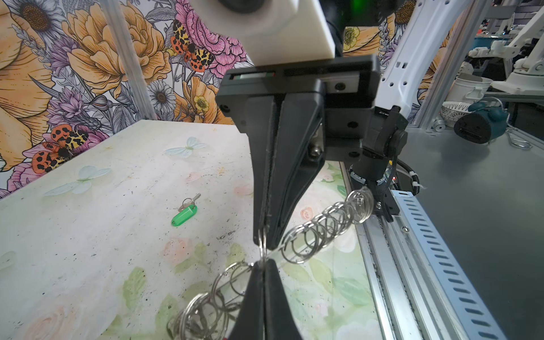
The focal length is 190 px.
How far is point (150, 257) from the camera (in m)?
0.29
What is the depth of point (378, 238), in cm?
31.3
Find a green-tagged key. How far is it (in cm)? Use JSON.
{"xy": [187, 209], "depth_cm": 35.6}
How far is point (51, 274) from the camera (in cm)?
27.2
